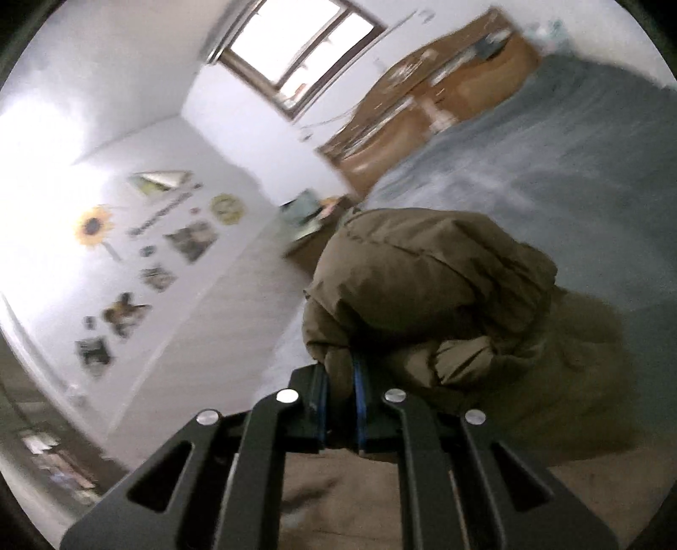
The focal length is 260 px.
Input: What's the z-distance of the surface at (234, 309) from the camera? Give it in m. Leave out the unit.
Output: 1.77
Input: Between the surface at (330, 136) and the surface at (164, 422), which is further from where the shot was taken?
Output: surface at (330, 136)
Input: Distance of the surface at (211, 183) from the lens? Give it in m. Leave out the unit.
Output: 2.03
